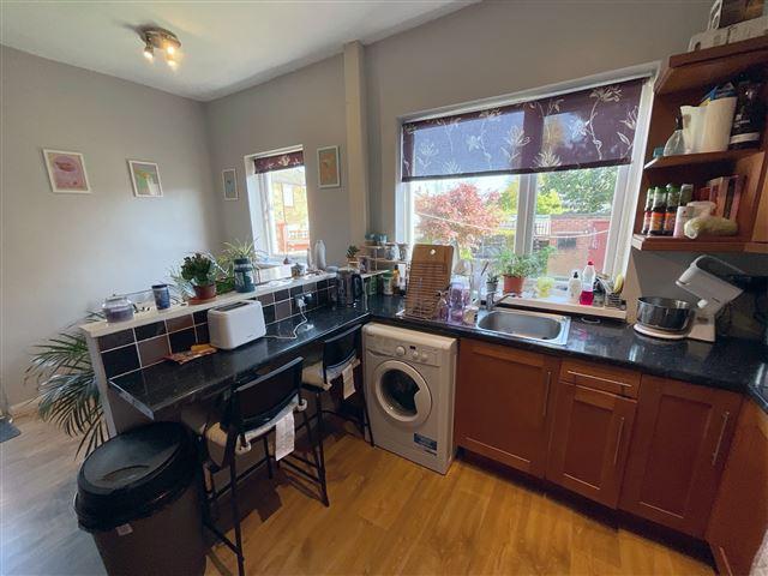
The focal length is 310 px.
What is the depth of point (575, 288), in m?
1.895
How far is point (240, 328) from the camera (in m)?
1.498
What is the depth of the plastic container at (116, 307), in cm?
128.2
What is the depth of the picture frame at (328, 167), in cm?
269.7
